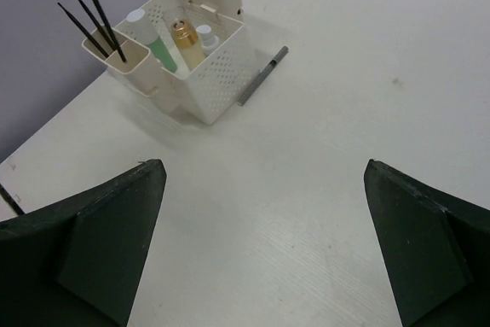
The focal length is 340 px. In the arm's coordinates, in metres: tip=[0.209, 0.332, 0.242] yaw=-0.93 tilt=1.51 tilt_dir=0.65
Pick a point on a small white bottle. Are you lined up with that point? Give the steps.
Small white bottle: at (206, 36)
Where the gripper would land if lowered vertically: (316, 284)
Error right in the image: about -0.109 m
Error up in the image: about 0.289 m
Image right, in the arm's axes = (cos(yaw), sin(yaw)) = (cos(-0.93), sin(-0.93)) = (0.598, -0.802)
Image up, in the arm's axes = (-sin(yaw), cos(yaw)) = (0.802, 0.598)
Move = error right * image right + error up * image up = -0.109 * (0.598, -0.802) + 0.289 * (0.802, 0.598) = (0.167, 0.260) m
New position = tip + move = (0.209, 0.332) + (0.167, 0.260) = (0.376, 0.592) m
Length of the move = sqrt(0.167^2 + 0.260^2) = 0.309 m
Lined up (within 0.02 m)? 0.309 >= 0.02, so no
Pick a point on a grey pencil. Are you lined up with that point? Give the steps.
Grey pencil: at (263, 75)
Where the gripper would land if lowered vertically: (316, 284)
Error right in the image: about -0.052 m
Error up in the image: about 0.300 m
Image right, in the arm's axes = (cos(yaw), sin(yaw)) = (cos(-0.93), sin(-0.93)) = (0.598, -0.802)
Image up, in the arm's axes = (-sin(yaw), cos(yaw)) = (0.802, 0.598)
Move = error right * image right + error up * image up = -0.052 * (0.598, -0.802) + 0.300 * (0.802, 0.598) = (0.210, 0.221) m
New position = tip + move = (0.209, 0.332) + (0.210, 0.221) = (0.419, 0.553) m
Length of the move = sqrt(0.210^2 + 0.221^2) = 0.305 m
Lined up (within 0.02 m)? 0.305 >= 0.02, so no
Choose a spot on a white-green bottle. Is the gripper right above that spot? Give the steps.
White-green bottle: at (154, 37)
Where the gripper would land if lowered vertically: (316, 284)
Error right in the image: about -0.207 m
Error up in the image: about 0.340 m
Image right, in the arm's axes = (cos(yaw), sin(yaw)) = (cos(-0.93), sin(-0.93)) = (0.598, -0.802)
Image up, in the arm's axes = (-sin(yaw), cos(yaw)) = (0.802, 0.598)
Move = error right * image right + error up * image up = -0.207 * (0.598, -0.802) + 0.340 * (0.802, 0.598) = (0.149, 0.369) m
New position = tip + move = (0.209, 0.332) + (0.149, 0.369) = (0.358, 0.701) m
Length of the move = sqrt(0.149^2 + 0.369^2) = 0.398 m
Lined up (within 0.02 m)? 0.398 >= 0.02, so no
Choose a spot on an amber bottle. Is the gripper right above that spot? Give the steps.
Amber bottle: at (185, 37)
Where the gripper would land if lowered vertically: (316, 284)
Error right in the image: about -0.149 m
Error up in the image: about 0.315 m
Image right, in the arm's axes = (cos(yaw), sin(yaw)) = (cos(-0.93), sin(-0.93)) = (0.598, -0.802)
Image up, in the arm's axes = (-sin(yaw), cos(yaw)) = (0.802, 0.598)
Move = error right * image right + error up * image up = -0.149 * (0.598, -0.802) + 0.315 * (0.802, 0.598) = (0.164, 0.308) m
New position = tip + move = (0.209, 0.332) + (0.164, 0.308) = (0.373, 0.640) m
Length of the move = sqrt(0.164^2 + 0.308^2) = 0.349 m
Lined up (within 0.02 m)? 0.349 >= 0.02, so no
